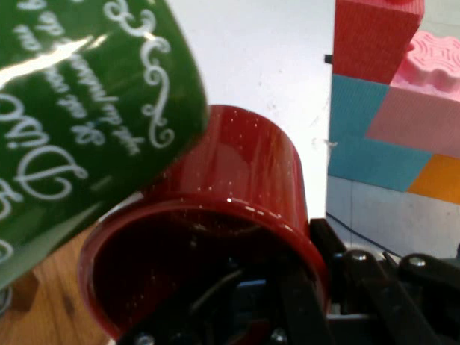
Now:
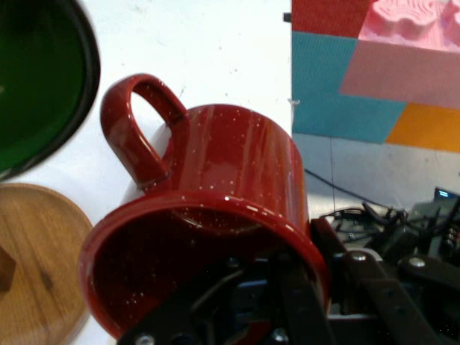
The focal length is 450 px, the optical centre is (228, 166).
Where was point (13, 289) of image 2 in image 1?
[33, 310]
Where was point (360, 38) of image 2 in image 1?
[392, 85]
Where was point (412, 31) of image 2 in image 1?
[445, 83]
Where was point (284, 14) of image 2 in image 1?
[326, 55]
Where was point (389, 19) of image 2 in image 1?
[423, 68]
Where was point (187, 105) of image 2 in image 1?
hidden
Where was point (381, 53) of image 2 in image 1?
[412, 102]
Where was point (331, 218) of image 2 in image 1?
hidden
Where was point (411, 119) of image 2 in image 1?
[436, 171]
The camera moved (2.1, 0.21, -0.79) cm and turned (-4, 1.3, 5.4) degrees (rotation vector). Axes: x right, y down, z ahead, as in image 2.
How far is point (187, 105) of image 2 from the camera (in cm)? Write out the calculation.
Same point in image 1: hidden, so can't triangulate
Depth ≈ 43.5 cm
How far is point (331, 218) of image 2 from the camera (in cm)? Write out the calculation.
Same point in image 1: hidden, so can't triangulate
Depth ≈ 87.1 cm
